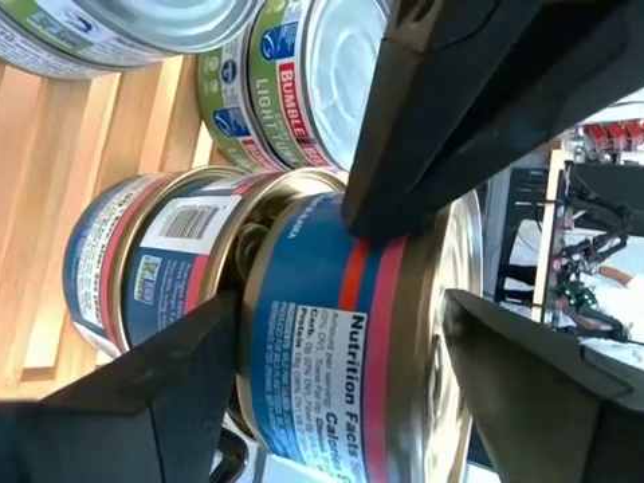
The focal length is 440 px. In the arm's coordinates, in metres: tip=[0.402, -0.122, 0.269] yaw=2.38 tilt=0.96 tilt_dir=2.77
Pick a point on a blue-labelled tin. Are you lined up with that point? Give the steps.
Blue-labelled tin: pixel (136, 270)
Going straight down, the gripper lands at: (108, 281)
Gap right in the picture ≈ -0.018 m (measured parallel to the ground, though from here the point appears right of the landing spot)
Gap up in the picture ≈ 0.009 m
Picture right, in the arm's axes = (cos(yaw), sin(yaw)) = (cos(2.38), sin(2.38)) = (-0.724, 0.690)
Picture up, in the arm's axes = (-sin(yaw), cos(yaw)) = (-0.690, -0.724)
Move = gap right × picture right + gap up × picture up = -0.018 × (-0.724, 0.690) + 0.009 × (-0.690, -0.724) = (0.007, -0.019) m
Goal = tip + move = (0.402, -0.122) + (0.007, -0.019) = (0.409, -0.141) m
Distance to move = √(0.007² + (-0.019)²) = 0.02025 m
Lined up (within 0.02 m)? 0.02025 ≥ 0.02, so no
